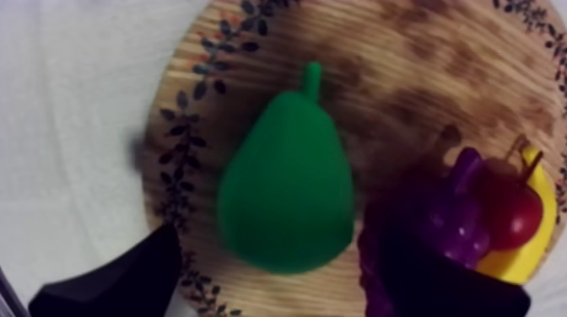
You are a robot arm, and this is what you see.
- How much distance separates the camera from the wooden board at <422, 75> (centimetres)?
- I'd say 15.8 centimetres.
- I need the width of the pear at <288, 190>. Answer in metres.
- Best guess: 0.056 metres.
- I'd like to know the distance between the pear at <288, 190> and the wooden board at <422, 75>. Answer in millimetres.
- About 94 millimetres.
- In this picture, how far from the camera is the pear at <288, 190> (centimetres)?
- It's 12.5 centimetres away.
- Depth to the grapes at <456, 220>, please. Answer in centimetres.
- Approximately 13.6 centimetres.
